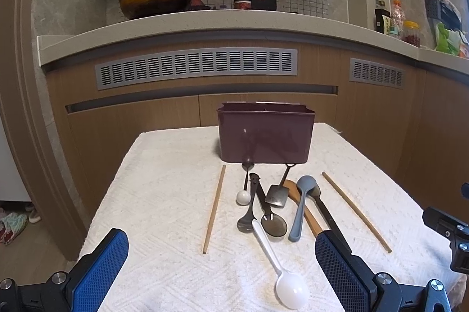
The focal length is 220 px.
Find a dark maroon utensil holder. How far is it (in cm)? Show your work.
Position in the image: (256, 131)
Opposite edges: (218, 132), (311, 133)
Size in pixels = sqrt((311 - 218)^2 + (133 - 132)^2) = 93 px
Physical size ≈ 17.7 cm
Distance from the camera = focal length * physical size / size in pixels = 220 * 17.7 / 93 = 41.9 cm
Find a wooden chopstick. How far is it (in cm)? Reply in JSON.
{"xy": [345, 196], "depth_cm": 32.0}
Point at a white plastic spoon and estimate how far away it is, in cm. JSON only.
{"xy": [292, 292], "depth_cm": 18.3}
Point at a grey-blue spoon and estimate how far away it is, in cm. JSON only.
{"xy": [306, 183], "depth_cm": 33.9}
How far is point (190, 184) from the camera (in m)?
0.377
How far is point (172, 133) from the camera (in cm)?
59.7
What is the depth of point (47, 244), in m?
0.825
